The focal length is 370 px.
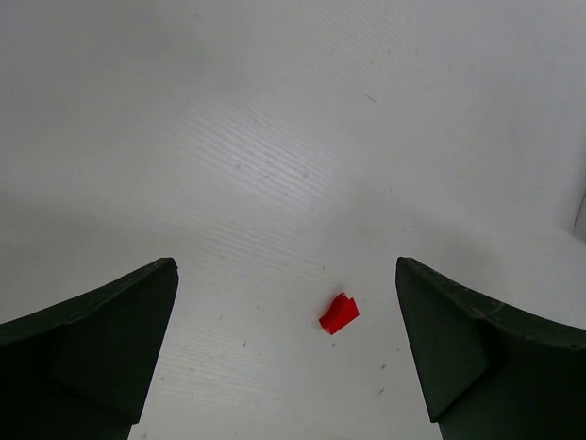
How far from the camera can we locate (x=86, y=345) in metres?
0.09

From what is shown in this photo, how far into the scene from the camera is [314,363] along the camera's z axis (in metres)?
0.32

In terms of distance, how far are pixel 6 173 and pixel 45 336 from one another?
17.9 cm

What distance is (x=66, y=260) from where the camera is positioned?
0.743ft

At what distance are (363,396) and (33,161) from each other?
33.3 cm

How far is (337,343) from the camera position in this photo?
1.086ft

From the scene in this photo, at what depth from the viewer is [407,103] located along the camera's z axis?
1.074 ft

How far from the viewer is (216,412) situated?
0.29 metres

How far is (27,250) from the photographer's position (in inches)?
8.53

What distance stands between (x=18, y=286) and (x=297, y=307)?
0.19 m

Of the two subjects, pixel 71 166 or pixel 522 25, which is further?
pixel 522 25

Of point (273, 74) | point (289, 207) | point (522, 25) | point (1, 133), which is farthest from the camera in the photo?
point (522, 25)

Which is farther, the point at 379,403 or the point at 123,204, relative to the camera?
the point at 379,403

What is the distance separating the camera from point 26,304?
22.0 cm

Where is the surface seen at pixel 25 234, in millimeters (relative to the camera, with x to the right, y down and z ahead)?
(-156, 9, 215)

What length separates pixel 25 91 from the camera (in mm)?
206

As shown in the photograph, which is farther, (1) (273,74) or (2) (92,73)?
(1) (273,74)

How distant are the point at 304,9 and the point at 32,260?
0.25 metres

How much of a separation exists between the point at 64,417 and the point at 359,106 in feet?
0.93

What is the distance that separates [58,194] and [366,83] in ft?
0.79

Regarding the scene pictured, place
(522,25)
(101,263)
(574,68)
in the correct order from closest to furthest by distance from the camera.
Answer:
(101,263)
(522,25)
(574,68)

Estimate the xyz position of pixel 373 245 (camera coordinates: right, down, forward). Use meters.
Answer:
(0.073, 0.024, 0.333)

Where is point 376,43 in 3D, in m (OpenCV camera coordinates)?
(0.069, -0.145, 0.304)
